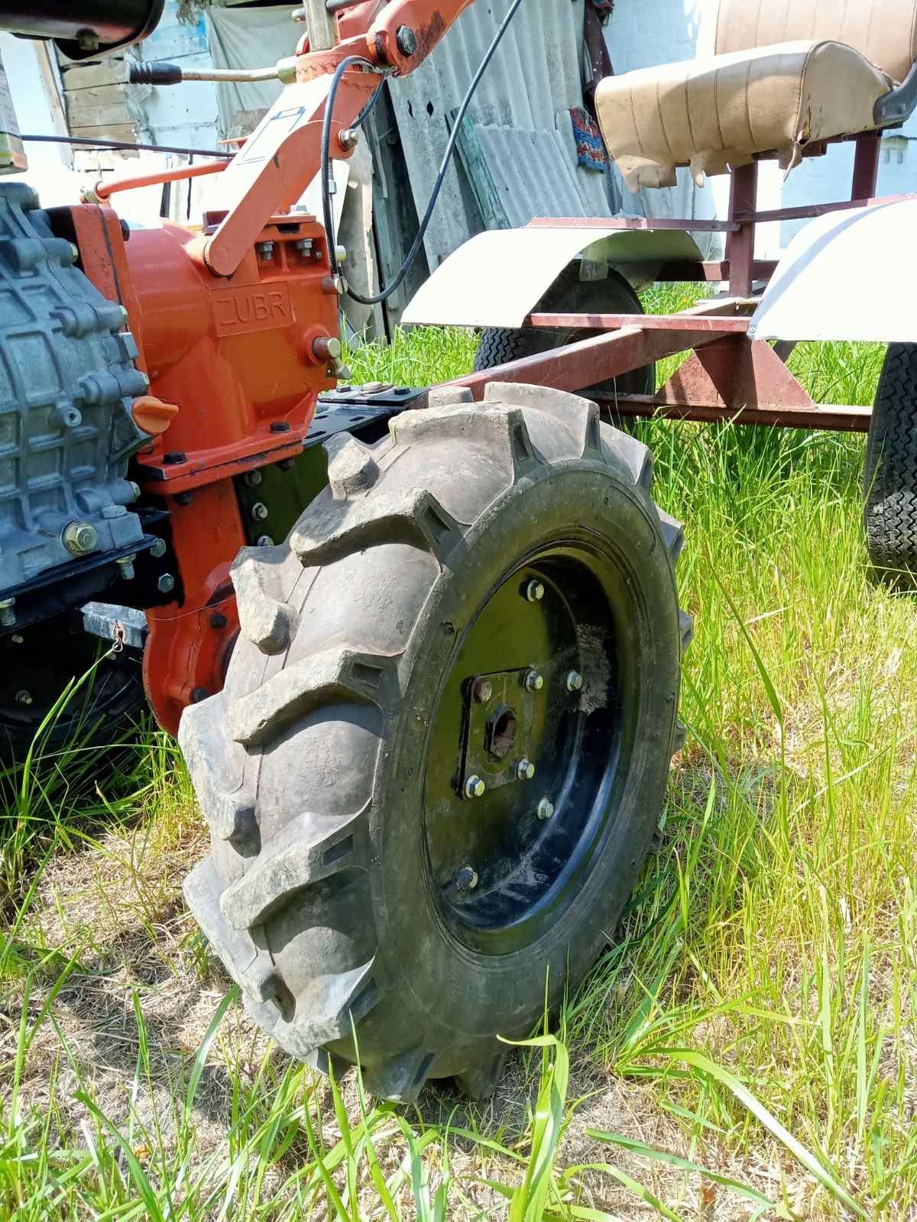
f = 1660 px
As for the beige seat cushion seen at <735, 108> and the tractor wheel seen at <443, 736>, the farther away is the beige seat cushion.
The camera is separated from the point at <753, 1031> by 1.38 m.
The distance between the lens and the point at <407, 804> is 1.28 m.
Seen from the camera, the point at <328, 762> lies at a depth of 1.24 m.
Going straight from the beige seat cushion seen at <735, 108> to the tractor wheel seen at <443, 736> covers 1.03 m.
